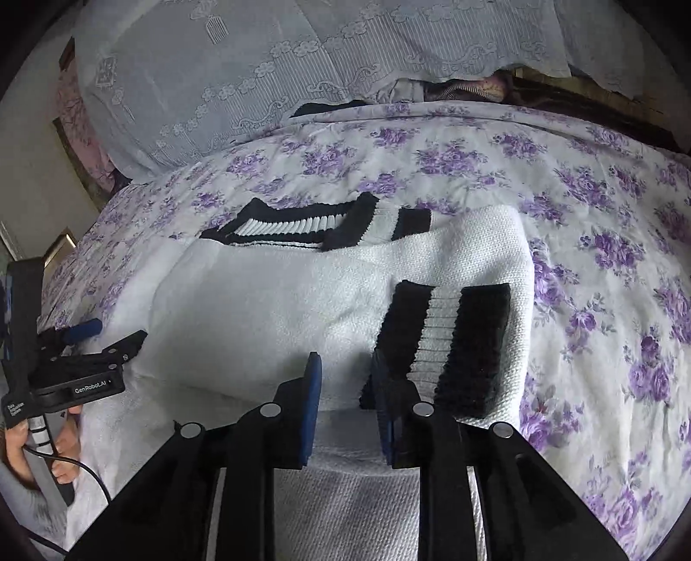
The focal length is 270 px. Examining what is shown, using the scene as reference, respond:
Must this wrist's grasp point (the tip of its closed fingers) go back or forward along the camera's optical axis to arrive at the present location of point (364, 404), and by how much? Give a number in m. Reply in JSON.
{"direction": "back", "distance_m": 0.026}

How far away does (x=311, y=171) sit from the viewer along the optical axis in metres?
0.31

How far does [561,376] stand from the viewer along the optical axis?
0.09m

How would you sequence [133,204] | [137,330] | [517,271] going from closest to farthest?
[517,271] → [137,330] → [133,204]

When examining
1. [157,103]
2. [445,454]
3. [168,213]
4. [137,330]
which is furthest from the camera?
[157,103]

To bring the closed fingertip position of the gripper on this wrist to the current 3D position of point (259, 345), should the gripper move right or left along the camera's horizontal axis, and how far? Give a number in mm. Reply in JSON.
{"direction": "left", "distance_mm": 47}

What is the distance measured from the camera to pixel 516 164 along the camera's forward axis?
0.688 feet

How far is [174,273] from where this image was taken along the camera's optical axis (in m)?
0.20

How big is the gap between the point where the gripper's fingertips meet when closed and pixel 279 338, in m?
0.04

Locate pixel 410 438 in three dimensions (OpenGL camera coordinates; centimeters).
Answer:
(1.8, -4.2, -6.8)

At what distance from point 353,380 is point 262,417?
0.157 ft

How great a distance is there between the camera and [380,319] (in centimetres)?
12.5

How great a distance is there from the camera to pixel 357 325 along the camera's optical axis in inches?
4.95

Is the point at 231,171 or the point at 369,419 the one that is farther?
the point at 231,171

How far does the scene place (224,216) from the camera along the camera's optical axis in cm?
29.2

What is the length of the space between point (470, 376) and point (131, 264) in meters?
0.38

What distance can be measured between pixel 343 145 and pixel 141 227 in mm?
382

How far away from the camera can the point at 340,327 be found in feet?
0.42

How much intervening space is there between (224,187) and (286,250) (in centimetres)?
25.1

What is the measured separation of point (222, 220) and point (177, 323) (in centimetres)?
16.8

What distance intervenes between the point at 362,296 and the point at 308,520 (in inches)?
4.29

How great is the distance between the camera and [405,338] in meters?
0.11

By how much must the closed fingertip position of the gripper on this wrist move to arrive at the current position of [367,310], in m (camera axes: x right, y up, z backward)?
(0.009, 0.029, -0.001)

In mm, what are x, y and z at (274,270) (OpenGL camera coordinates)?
(-47, 15, -168)

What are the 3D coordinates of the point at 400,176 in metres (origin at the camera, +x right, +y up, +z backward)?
(0.054, 0.120, -0.250)

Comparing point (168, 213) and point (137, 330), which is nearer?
point (137, 330)

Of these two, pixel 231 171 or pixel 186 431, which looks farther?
pixel 231 171
